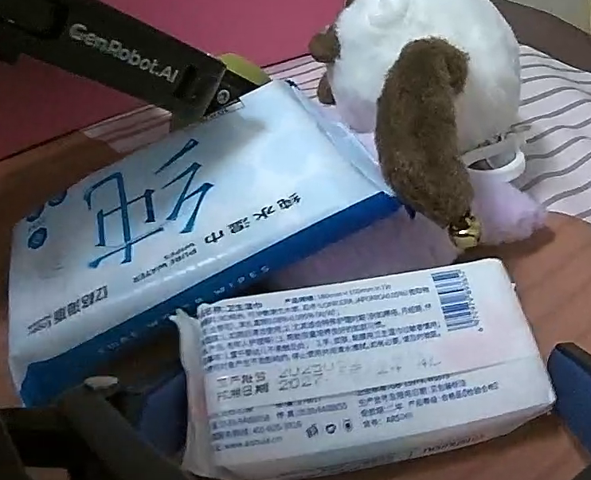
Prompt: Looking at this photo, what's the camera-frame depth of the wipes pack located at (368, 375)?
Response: ~0.127 m.

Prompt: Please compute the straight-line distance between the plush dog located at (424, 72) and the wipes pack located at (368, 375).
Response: ~0.083 m.

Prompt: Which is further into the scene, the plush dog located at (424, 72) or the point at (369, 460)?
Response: The plush dog located at (424, 72).

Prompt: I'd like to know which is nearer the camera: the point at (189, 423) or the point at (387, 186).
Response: The point at (189, 423).

